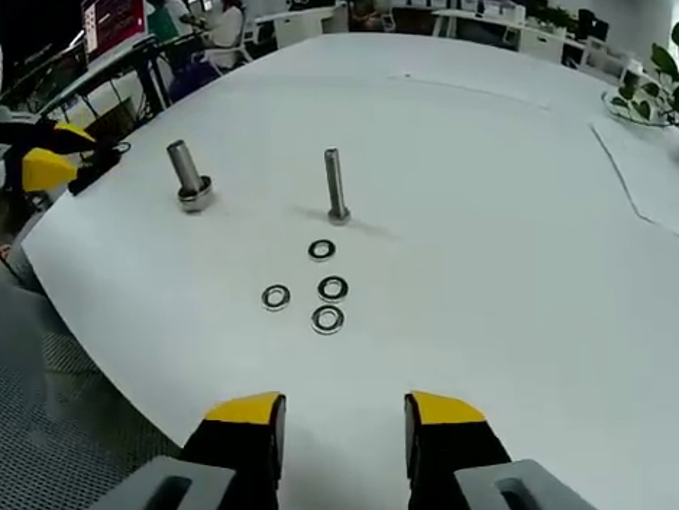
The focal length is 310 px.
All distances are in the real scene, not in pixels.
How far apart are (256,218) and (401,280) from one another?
0.132 metres

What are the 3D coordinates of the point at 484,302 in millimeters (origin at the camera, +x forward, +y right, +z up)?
(177, 92, -29)

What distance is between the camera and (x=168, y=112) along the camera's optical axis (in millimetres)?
533

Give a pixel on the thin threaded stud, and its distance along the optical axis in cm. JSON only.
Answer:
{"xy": [336, 187], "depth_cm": 21.3}

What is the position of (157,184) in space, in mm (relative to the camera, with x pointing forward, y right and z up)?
(319, -222, 87)

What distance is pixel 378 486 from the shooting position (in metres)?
0.115

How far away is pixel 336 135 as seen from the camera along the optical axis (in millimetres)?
335

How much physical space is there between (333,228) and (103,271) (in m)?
0.226

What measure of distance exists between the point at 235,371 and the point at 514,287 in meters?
0.185

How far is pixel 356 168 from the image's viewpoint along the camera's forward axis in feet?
0.931

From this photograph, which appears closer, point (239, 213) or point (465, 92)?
point (239, 213)

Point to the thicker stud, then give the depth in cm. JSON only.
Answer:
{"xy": [187, 176], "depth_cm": 24.7}

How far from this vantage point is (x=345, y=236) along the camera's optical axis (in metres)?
0.225

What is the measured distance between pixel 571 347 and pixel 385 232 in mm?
156

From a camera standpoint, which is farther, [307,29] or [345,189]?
[307,29]

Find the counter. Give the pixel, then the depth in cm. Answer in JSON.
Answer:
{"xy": [543, 265], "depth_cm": 18.9}

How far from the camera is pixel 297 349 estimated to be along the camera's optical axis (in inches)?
6.66

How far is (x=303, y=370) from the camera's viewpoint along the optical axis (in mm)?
161

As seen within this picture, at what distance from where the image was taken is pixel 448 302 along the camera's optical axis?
7.09 inches

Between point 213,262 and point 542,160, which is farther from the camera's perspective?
point 542,160
